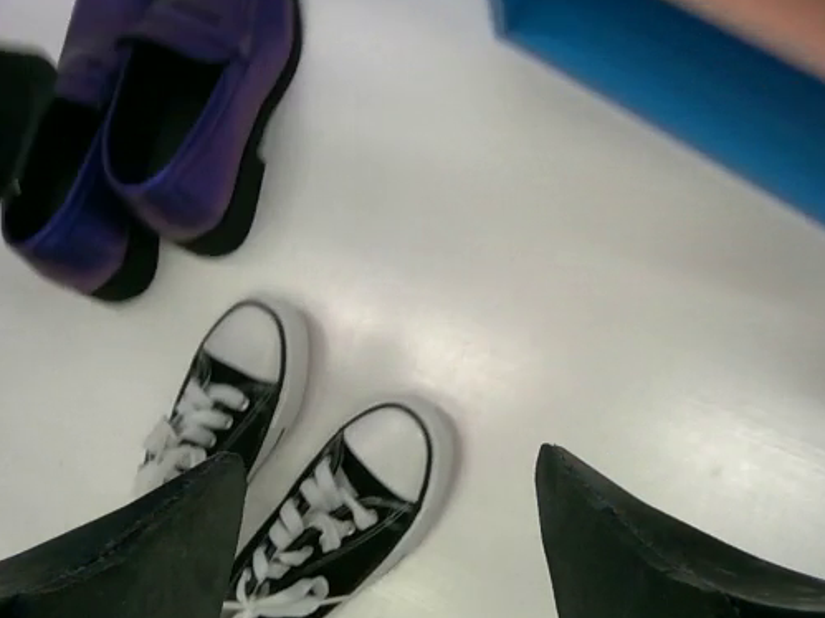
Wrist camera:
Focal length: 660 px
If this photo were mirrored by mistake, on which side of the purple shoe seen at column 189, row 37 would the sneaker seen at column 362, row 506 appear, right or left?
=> left
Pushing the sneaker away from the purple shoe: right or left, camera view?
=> right
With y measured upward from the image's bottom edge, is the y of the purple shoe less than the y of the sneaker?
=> no
